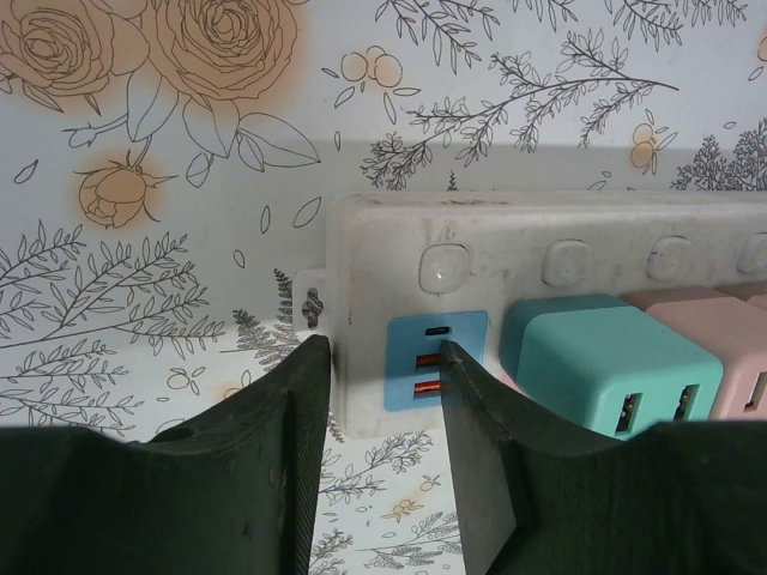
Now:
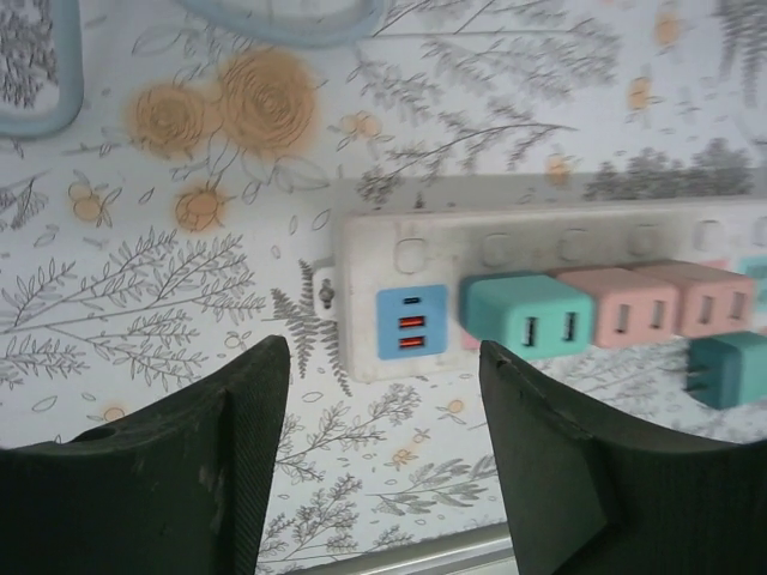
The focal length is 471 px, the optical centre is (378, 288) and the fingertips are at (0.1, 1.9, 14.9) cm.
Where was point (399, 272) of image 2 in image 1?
[424, 292]
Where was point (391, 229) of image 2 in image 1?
[417, 229]
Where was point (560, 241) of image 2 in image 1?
[651, 253]
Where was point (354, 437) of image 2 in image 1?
[345, 489]
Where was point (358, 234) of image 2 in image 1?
[368, 234]
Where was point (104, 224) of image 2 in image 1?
out of view
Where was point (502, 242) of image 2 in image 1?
[575, 253]
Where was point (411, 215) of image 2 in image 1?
[448, 208]
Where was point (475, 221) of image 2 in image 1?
[540, 220]
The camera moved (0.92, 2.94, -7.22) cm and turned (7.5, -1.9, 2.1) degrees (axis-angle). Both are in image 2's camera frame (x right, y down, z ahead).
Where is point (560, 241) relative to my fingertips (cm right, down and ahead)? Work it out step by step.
Same point in image 1: (651, 253)
Lens distortion: small
Corrected for the turn = (651, 253) rotated by (-7.5, 1.9, -2.1) degrees = (671, 304)
Disparity in x = 671 - 560 = 111 px
Pixels from centre = 671 - 378 = 293 px
Depth = (focal length * move right - pixels from centre * move ahead) / disparity = (471 * 0.92 - 293 * (-7.22)) / 111 = (433.32 - (-2115.46)) / 111 = 2548.78 / 111 = 23.0 cm
Right of the camera = (x - centre x) * depth / focal length = (560 - 378) * 23.0 / 471 = 8.9 cm
Down from the camera = (y - centre y) * depth / focal length = (241 - 288) * 23.0 / 471 = -2.3 cm
From the fingertips = (right, down, depth) - fingertips = (8.9, -2.3, 23.0) - (0.1, 1.9, 14.9) = (8.8, -4.2, 8.1) cm
If I closed now, would that point be between the fingertips? no
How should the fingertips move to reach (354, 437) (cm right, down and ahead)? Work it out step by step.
Same point in image 1: (345, 489)
Lens distortion: small
Corrected for the turn = (345, 489) rotated by (-7.5, 1.9, -2.1) degrees = (368, 567)
Disparity in y = 567 - 437 = 130 px
Pixels from centre = 567 - 288 = 279 px
Depth = (focal length * move down - pixels from centre * move ahead) / disparity = (471 * 2.94 - 279 * (-7.22)) / 130 = (1384.74 - (-2014.38)) / 130 = 3399.12 / 130 = 26.1 cm
Right of the camera = (x - centre x) * depth / focal length = (354 - 378) * 26.1 / 471 = -1.3 cm
Down from the camera = (y - centre y) * depth / focal length = (437 - 288) * 26.1 / 471 = 8.3 cm
From the fingertips = (right, down, depth) - fingertips = (-1.3, 8.3, 26.1) - (0.1, 1.9, 14.9) = (-1.4, 6.4, 11.2) cm
If I closed now, would that point be between the fingertips? no
